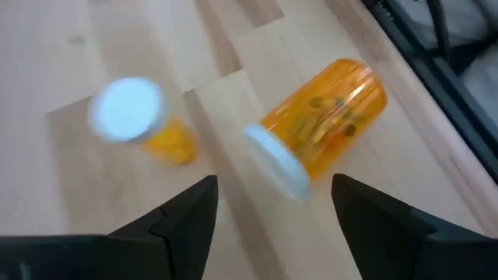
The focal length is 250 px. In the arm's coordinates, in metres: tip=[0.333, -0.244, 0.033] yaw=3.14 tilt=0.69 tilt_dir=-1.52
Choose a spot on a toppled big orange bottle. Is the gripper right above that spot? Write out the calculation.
Toppled big orange bottle: pixel (323, 124)
Spot straight below the gripper: (272, 196)
Gap right in the picture ~ 0.022 m
Gap up in the picture ~ 0.026 m
Picture right, in the arm's axes = (cos(yaw), sin(yaw)) = (cos(3.14), sin(3.14)) = (-1.000, 0.002)
Picture up, in the arm's axes = (-sin(yaw), cos(yaw)) = (-0.002, -1.000)
Move = gap right * picture right + gap up * picture up = 0.022 * (-1.000, 0.002) + 0.026 * (-0.002, -1.000) = (-0.022, -0.026) m
New position = tip + move = (0.333, -0.244) + (-0.022, -0.026) = (0.311, -0.270) m
Distance to move = sqrt((-0.022)**2 + (-0.026)**2) = 0.034 m
Lined up (within 0.02 m)? 0.034 >= 0.02, so no
